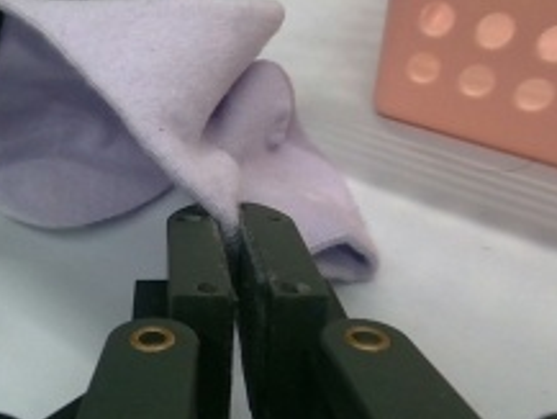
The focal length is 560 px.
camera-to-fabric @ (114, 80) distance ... 3.9 inches
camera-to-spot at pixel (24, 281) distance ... 5.4 inches
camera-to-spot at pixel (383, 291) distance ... 5.5 inches
